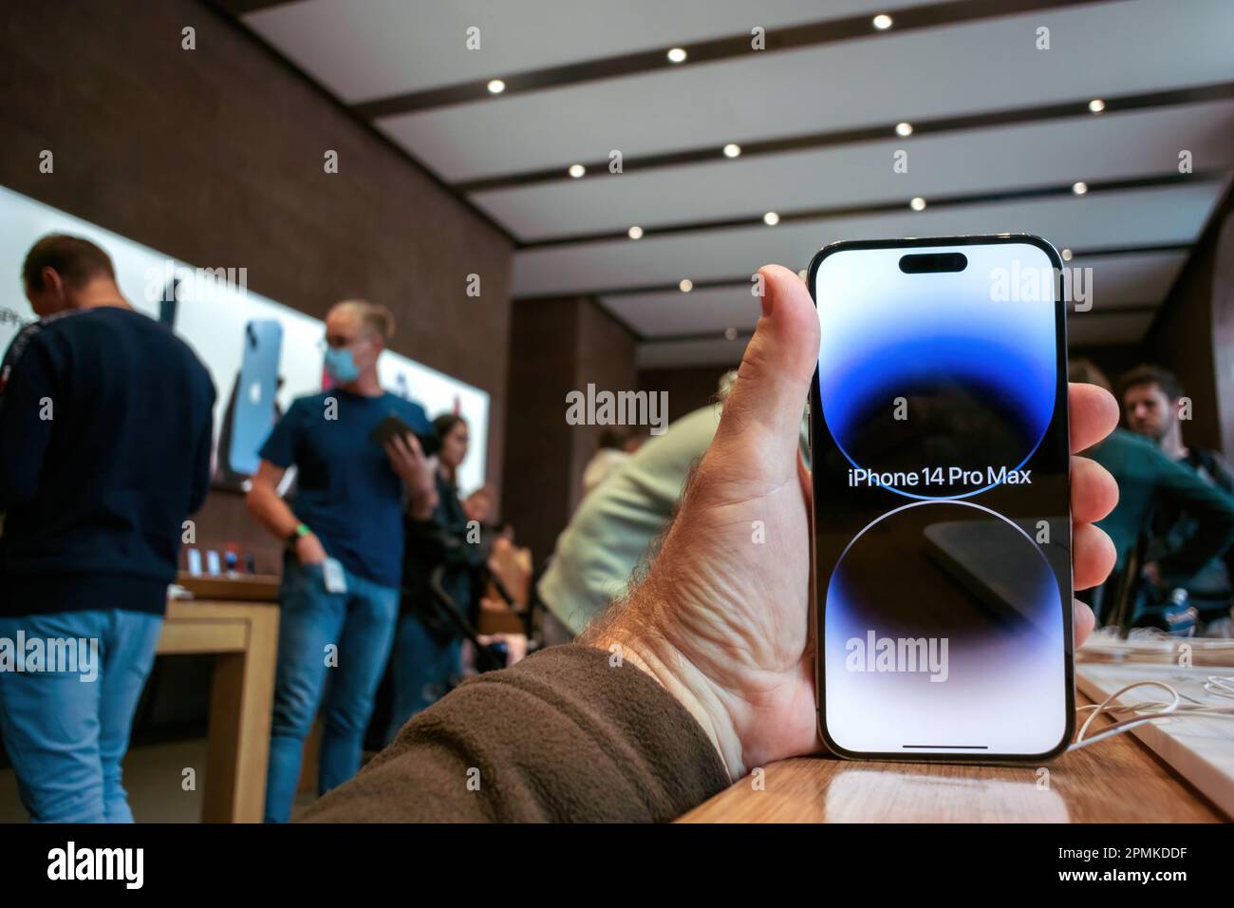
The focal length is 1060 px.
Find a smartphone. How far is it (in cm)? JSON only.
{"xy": [941, 501], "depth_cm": 32.2}
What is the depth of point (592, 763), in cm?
25.8
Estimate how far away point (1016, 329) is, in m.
0.331
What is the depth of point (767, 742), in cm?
33.4
